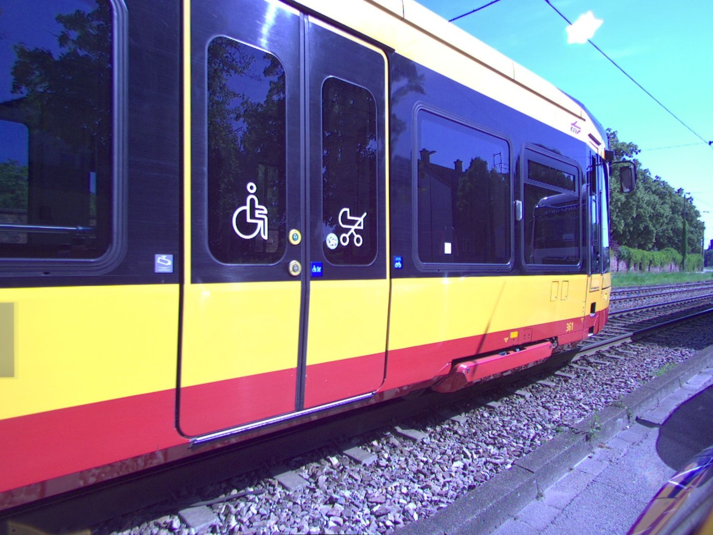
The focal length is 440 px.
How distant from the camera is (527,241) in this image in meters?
5.32

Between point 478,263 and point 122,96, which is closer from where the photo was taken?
point 122,96

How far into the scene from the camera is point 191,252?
2.17 meters

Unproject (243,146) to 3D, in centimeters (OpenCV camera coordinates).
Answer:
(-62, -64, 239)

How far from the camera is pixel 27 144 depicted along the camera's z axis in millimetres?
1634

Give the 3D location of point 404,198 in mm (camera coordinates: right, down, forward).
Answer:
(713, -1003, 6708)

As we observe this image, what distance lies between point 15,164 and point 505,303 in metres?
3.88

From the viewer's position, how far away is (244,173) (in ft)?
7.81

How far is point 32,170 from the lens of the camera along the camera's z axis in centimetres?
168

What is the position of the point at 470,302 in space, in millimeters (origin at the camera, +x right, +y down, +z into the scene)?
(984, 285, 3905)

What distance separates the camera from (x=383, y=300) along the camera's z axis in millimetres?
3122

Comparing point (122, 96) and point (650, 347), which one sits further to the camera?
point (650, 347)

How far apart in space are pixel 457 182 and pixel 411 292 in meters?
1.05

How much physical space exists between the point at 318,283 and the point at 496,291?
6.89ft

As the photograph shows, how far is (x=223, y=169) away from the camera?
7.04 ft

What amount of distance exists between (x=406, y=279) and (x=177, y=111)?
1.93m

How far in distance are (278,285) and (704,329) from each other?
1181cm

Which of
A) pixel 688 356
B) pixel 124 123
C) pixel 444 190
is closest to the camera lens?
pixel 124 123

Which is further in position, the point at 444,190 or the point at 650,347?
the point at 650,347

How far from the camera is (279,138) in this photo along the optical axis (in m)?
2.51

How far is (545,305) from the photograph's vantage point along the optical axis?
4906 millimetres

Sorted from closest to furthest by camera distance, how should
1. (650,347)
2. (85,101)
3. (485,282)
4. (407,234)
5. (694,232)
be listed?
(85,101) → (485,282) → (407,234) → (650,347) → (694,232)

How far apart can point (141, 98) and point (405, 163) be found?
5.02m
